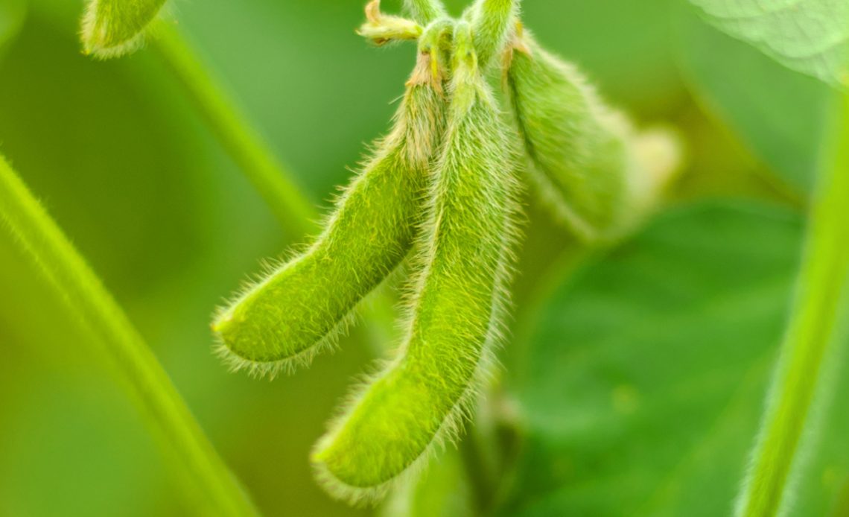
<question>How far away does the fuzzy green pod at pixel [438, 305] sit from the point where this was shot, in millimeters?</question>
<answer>~138mm</answer>
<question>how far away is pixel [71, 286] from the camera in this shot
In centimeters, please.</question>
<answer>~15.2cm</answer>
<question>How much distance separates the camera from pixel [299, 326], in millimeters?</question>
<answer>~138mm</answer>
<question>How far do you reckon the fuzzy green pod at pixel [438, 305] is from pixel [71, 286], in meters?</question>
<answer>~0.042m</answer>
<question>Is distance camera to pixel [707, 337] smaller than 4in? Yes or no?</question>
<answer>no</answer>
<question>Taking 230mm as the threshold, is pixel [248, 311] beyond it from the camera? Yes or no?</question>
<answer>no</answer>
